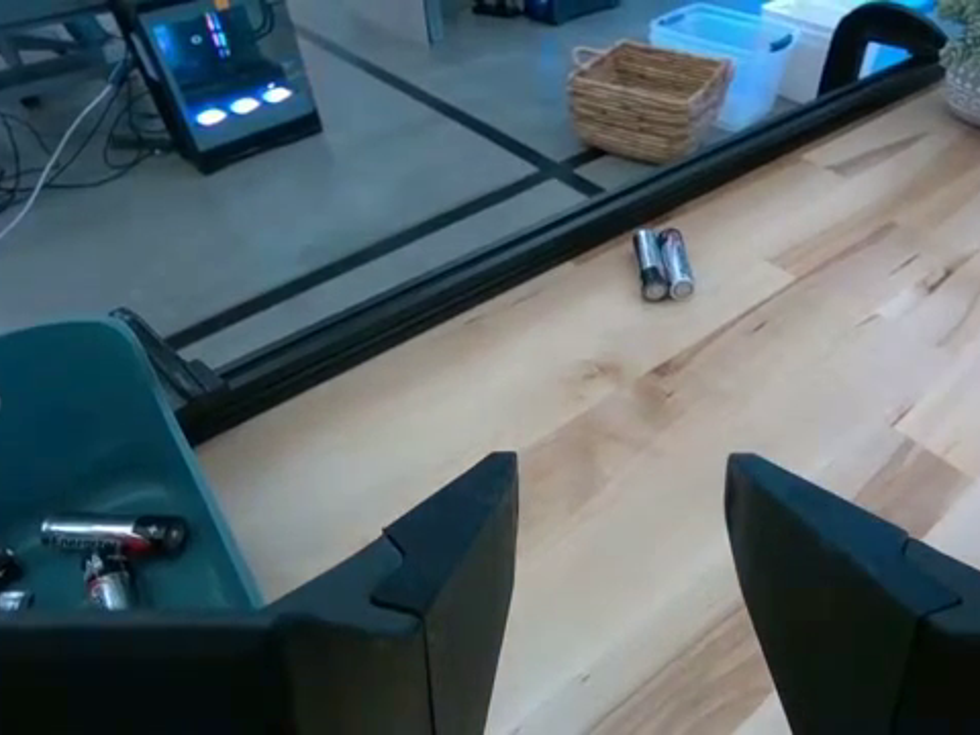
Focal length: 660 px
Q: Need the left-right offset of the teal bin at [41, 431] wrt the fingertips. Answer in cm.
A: left: 20.0 cm
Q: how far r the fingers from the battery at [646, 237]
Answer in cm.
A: 27.9 cm
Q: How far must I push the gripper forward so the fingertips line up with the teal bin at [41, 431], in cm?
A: 11.8 cm
